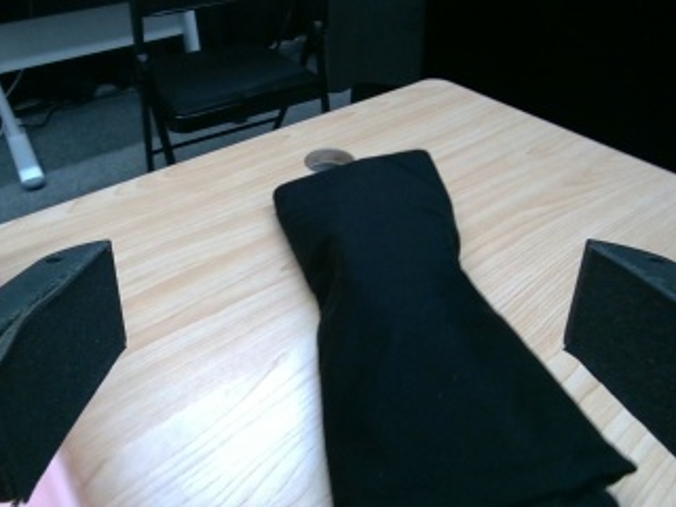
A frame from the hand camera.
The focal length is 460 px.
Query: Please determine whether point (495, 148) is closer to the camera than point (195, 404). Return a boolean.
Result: false
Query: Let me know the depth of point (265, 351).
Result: 11.3 inches
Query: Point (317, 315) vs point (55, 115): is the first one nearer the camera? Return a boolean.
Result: true
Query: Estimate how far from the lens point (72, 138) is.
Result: 67.3 inches
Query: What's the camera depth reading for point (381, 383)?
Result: 8.9 inches
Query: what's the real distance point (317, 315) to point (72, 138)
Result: 70.9 inches
